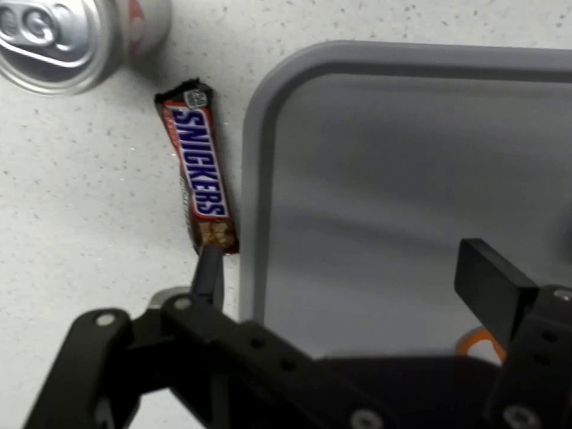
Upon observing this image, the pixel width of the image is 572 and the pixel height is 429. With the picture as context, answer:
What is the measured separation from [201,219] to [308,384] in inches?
8.63

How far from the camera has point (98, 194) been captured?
0.996 feet

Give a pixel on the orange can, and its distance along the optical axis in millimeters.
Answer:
[480, 346], 359 millimeters

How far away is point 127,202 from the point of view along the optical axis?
0.307m

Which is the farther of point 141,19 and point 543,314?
point 141,19

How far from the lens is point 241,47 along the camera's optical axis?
0.849 feet

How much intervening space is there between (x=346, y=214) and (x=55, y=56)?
20.9cm

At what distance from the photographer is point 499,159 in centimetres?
29.4

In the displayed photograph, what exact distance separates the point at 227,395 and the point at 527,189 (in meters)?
0.280

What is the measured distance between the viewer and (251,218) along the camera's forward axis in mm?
297

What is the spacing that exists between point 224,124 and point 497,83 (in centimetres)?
16.8

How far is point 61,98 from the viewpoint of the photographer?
27.1 centimetres

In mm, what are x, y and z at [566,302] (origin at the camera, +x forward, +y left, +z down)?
(116, -72, 22)

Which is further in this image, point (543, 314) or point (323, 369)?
point (543, 314)

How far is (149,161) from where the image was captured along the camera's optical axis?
292 mm

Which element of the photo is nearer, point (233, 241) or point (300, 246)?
point (233, 241)

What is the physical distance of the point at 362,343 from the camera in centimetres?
37.0

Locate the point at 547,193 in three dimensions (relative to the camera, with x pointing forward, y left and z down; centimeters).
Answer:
(30.7, -17.6, -1.4)
